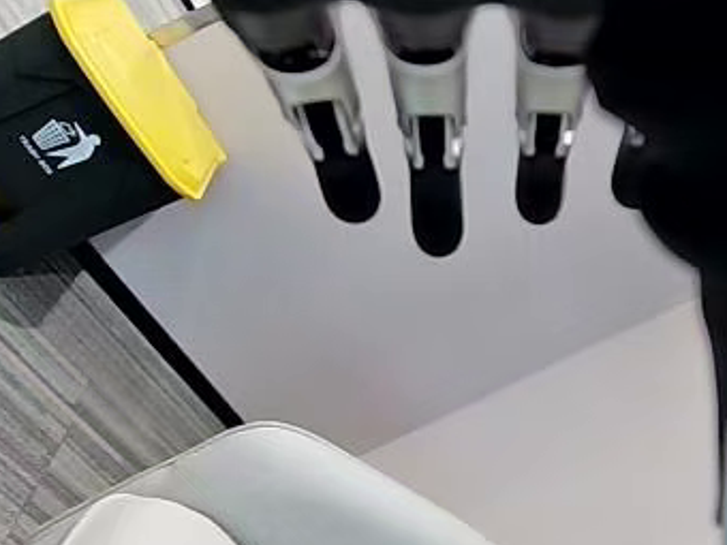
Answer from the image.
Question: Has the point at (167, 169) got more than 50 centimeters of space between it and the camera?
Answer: yes

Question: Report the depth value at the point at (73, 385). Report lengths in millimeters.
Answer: 1383 millimeters

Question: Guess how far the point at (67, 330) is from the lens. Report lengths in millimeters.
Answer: 1458 millimeters

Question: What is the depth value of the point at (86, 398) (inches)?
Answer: 54.9 inches

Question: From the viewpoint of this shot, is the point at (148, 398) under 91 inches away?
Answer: yes

